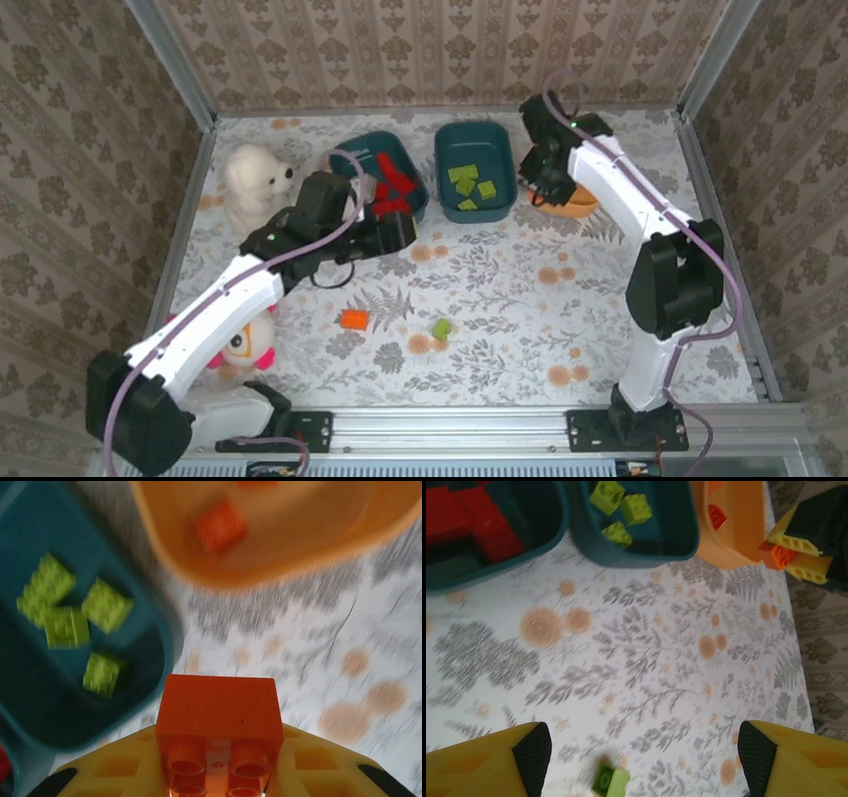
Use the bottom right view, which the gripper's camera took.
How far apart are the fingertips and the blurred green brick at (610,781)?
20.4 centimeters
